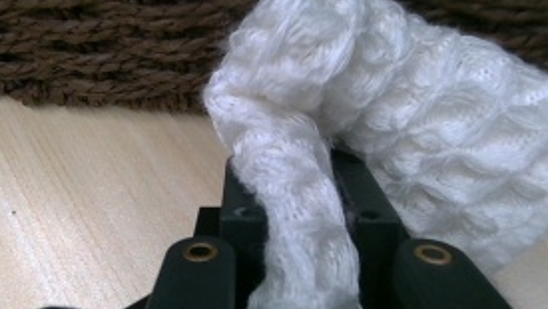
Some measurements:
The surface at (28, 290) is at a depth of 4.7 in.
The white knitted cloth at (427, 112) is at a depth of 3.2 in.
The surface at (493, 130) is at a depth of 3.1 in.
